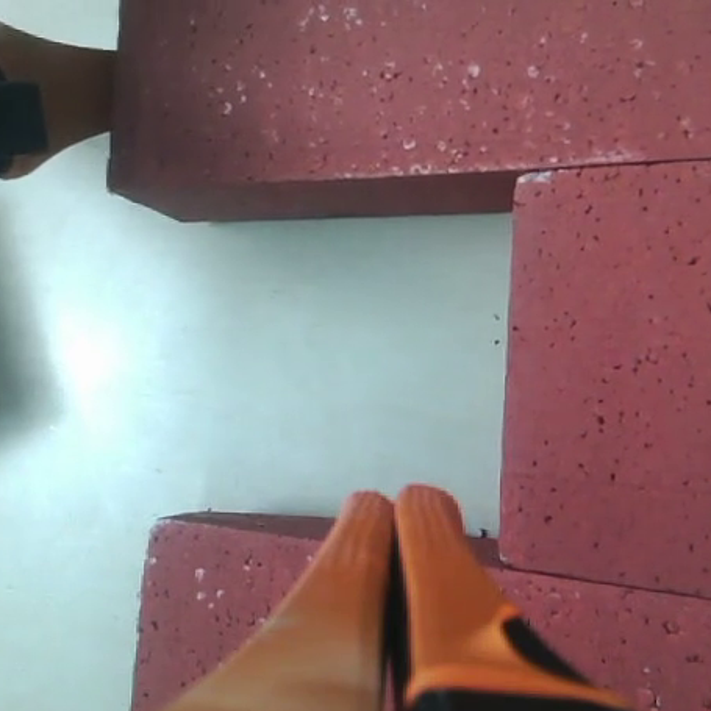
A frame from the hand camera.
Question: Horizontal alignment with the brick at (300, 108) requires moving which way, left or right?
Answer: left

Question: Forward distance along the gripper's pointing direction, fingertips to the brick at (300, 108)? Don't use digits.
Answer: nineteen centimetres

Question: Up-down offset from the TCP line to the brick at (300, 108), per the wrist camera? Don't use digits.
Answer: up: five centimetres

